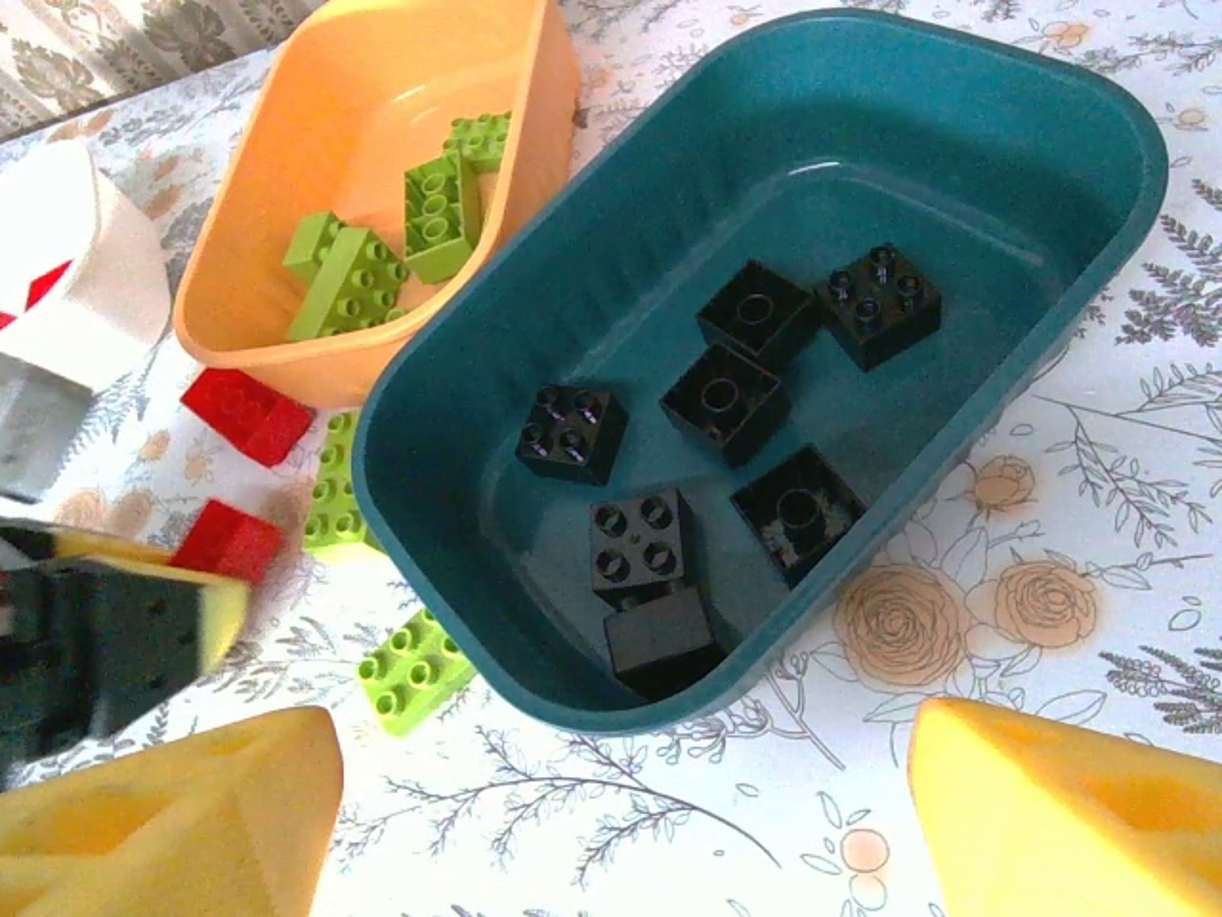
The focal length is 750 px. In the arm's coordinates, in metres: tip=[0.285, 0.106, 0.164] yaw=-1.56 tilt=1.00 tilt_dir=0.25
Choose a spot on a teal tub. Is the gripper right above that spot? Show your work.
Teal tub: at (993, 153)
Going straight down, the gripper lands at: (804, 818)
Error right in the picture ~ 0.098 m
Error up in the picture ~ 0.200 m
Picture right, in the arm's axes = (cos(yaw), sin(yaw)) = (cos(-1.56), sin(-1.56)) = (0.011, -1.000)
Picture up, in the arm's axes = (-sin(yaw), cos(yaw)) = (1.000, 0.011)
Move = error right * picture right + error up * picture up = 0.098 * (0.011, -1.000) + 0.200 * (1.000, 0.011) = (0.201, -0.096) m
Target = tip + move = (0.285, 0.106) + (0.201, -0.096) = (0.486, 0.010) m
Distance to move = sqrt(0.201**2 + (-0.096)**2) = 0.223 m
Lined up (within 0.02 m)? 0.223 >= 0.02, so no
